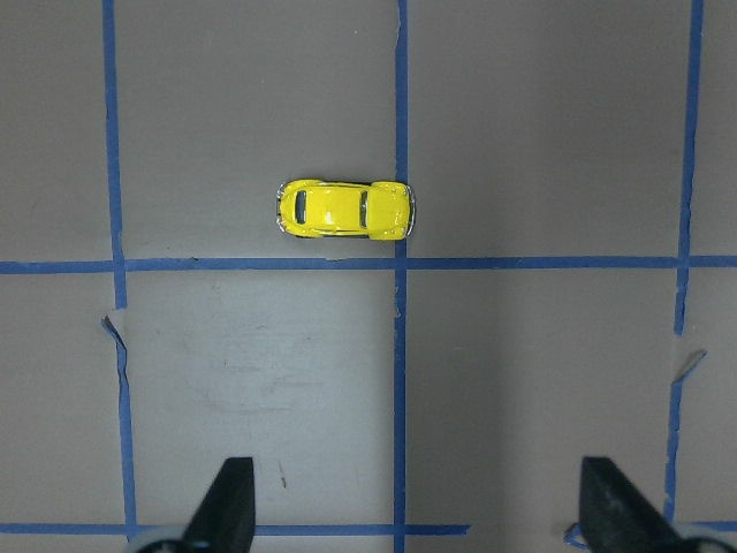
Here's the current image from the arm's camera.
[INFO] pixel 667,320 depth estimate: 46.0 centimeters
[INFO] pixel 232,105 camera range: 44.3 centimeters
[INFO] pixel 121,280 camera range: 45.8 centimeters
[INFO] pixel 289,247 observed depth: 45.6 centimeters
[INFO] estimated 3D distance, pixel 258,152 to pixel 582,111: 27.2 centimeters
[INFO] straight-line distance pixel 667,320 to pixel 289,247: 33.2 centimeters
